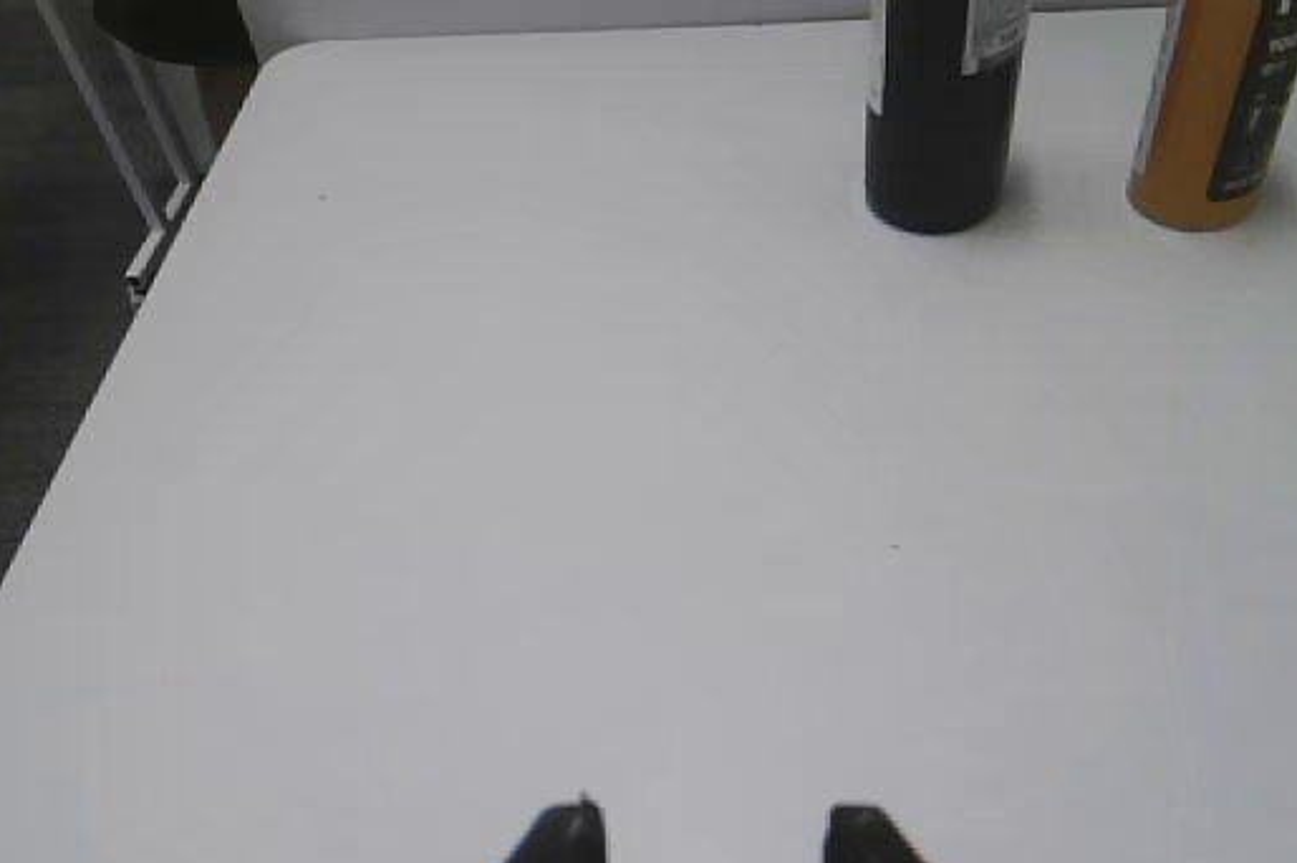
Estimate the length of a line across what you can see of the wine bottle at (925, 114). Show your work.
Physical size ≈ 5.7 cm
Opposite edges: (866, 111), (1012, 119)
Size in the image = √((1012 − 866)² + (119 − 111)²) = 146 px
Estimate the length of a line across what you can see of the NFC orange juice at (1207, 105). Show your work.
Physical size ≈ 5.0 cm
Opposite edges: (1151, 92), (1284, 123)
Size in the image = √((1284 − 1151)² + (123 − 92)²) = 137 px
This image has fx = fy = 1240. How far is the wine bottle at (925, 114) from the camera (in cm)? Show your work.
Distance = focal length × physical size ÷ size in the image = 1240 × 5.7 ÷ 146 = 48.4 cm
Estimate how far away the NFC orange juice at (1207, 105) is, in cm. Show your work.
Distance = focal length × physical size ÷ size in the image = 1240 × 5.0 ÷ 137 = 45.3 cm
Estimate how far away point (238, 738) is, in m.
0.38
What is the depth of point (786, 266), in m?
0.52
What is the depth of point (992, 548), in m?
0.41
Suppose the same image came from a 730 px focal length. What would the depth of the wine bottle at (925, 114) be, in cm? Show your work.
Distance = focal length × physical size ÷ size in the image = 730 × 5.7 ÷ 146 = 28.5 cm
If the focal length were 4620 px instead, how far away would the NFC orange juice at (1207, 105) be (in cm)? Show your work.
Distance = focal length × physical size ÷ size in the image = 4620 × 5.0 ÷ 137 = 168.6 cm
